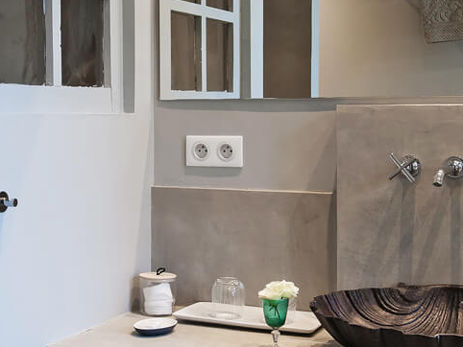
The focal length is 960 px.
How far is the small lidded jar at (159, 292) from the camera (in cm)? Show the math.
Opposite edges: (159, 268), (159, 316)
True span ~ 11.1 cm
Span in the image = 316 - 268 = 48 px
Depth = focal length * true span / span in the image = 960 * 11.1 / 48 = 222.0 cm
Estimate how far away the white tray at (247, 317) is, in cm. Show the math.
Opposite edges: (176, 309), (320, 327)
True span ~ 33.1 cm
Span in the image = sqrt((320 - 176)**2 + (327 - 309)**2) = 145 px
Depth = focal length * true span / span in the image = 960 * 33.1 / 145 = 219.1 cm
